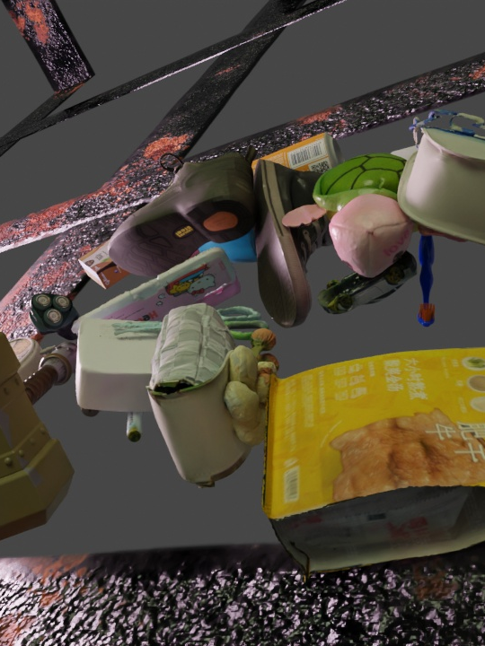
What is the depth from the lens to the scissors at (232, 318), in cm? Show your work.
Edges: (113, 323), (266, 322)
Real size across the line of sight ~ 16.6 cm
Apparent size = sqrt((266 - 113)**2 + (323 - 322)**2) = 153 px
Focal length ~ 820 px
Distance = focal length * real size / apparent size = 820 * 16.6 / 153 = 89.0 cm
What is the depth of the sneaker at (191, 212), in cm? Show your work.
Edges: (109, 241), (253, 189)
Real size across the line of sight ~ 18.9 cm
Apparent size = sqrt((253 - 109)**2 + (241 - 189)**2) = 153 px
Distance = focal length * real size / apparent size = 820 * 18.9 / 153 = 101.3 cm
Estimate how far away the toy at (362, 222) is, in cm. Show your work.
Edges: (286, 227), (401, 156)
Real size across the line of sight ~ 13.9 cm
Apparent size = sqrt((401 - 286)**2 + (227 - 156)**2) = 135 px
Distance = focal length * real size / apparent size = 820 * 13.9 / 135 = 84.4 cm
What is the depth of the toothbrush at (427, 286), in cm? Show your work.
Edges: (427, 235), (425, 327)
Real size across the line of sight ~ 9.2 cm
Apparent size = sqrt((427 - 425)**2 + (327 - 235)**2) = 92 px
Distance = focal length * real size / apparent size = 820 * 9.2 / 92 = 82.0 cm
